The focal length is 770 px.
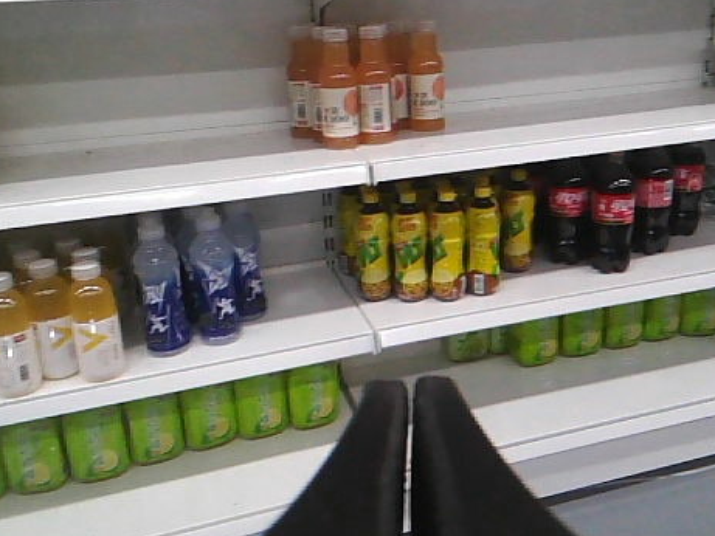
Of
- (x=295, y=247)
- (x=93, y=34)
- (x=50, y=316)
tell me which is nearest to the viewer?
(x=50, y=316)

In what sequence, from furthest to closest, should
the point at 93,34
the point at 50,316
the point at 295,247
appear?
the point at 295,247
the point at 93,34
the point at 50,316

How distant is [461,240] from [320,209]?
331mm

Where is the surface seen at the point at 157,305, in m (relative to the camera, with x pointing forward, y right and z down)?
(1.254, -0.318, 0.060)

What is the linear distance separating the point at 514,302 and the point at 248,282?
0.475 meters

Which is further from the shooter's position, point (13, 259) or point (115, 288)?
point (115, 288)

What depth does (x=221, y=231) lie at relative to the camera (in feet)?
4.190

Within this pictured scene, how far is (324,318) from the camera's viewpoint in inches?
54.17

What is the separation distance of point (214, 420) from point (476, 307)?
1.705 ft

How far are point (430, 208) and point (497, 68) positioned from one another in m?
0.371

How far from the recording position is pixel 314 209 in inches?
61.04

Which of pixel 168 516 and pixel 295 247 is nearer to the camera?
pixel 168 516

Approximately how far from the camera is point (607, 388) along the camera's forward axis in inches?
61.34

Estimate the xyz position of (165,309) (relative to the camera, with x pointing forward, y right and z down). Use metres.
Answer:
(1.259, -0.307, 0.065)

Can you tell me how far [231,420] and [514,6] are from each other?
3.161 feet

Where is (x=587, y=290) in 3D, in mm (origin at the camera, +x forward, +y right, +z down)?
(1411, 427, 42)

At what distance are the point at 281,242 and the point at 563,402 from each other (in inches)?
25.57

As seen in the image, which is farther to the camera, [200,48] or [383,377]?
[383,377]

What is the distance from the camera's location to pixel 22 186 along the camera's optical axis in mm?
1181

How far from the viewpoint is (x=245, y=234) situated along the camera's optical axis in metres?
1.327

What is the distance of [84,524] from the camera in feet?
4.291

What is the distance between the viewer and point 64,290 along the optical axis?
1191 mm

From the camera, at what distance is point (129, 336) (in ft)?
4.327
